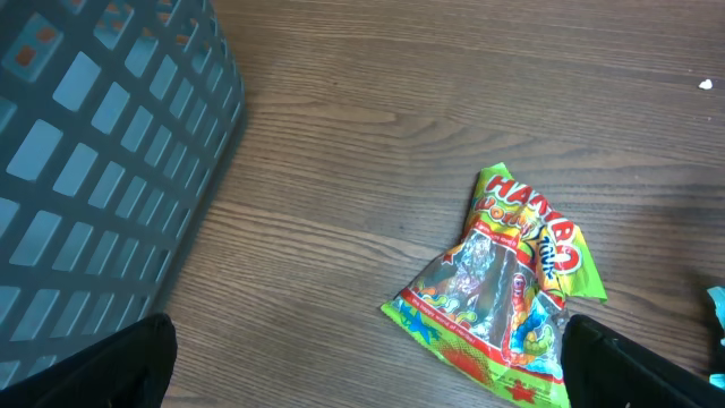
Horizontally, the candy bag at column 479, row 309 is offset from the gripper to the right.
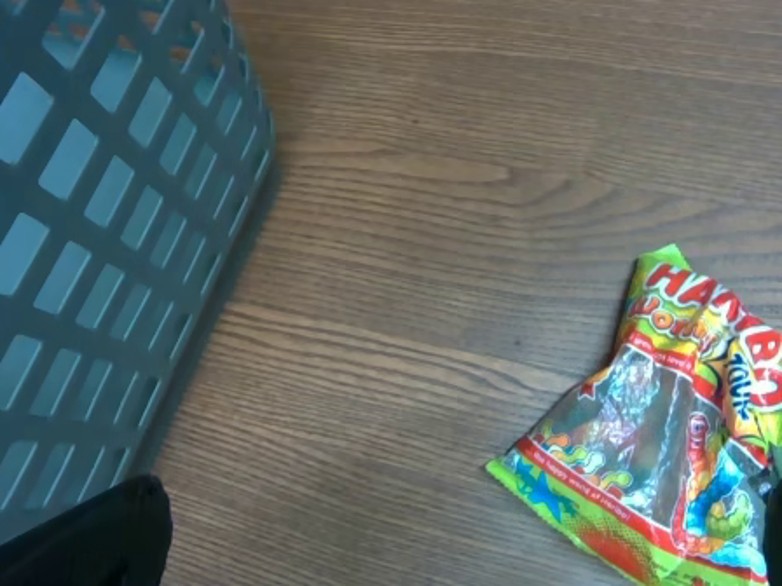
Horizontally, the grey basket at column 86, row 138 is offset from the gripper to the left.
